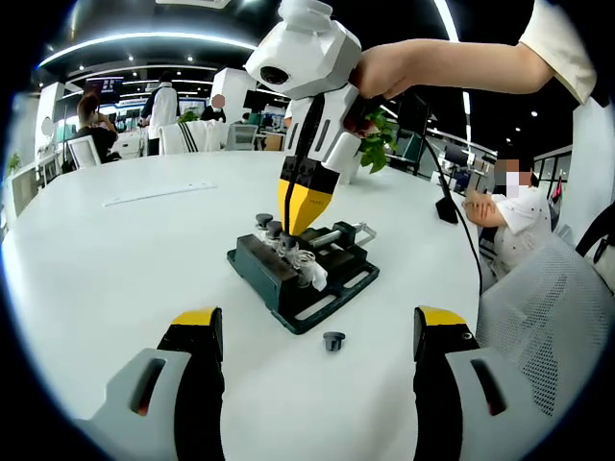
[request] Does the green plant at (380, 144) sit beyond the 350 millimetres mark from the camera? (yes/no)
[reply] yes
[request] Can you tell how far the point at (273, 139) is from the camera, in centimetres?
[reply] 418.4 centimetres
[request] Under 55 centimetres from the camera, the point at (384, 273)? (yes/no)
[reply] yes
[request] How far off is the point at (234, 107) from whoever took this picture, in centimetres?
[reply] 432.7 centimetres
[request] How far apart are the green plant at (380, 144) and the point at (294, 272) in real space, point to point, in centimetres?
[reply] 58.6 centimetres
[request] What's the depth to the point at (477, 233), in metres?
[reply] 0.540 metres
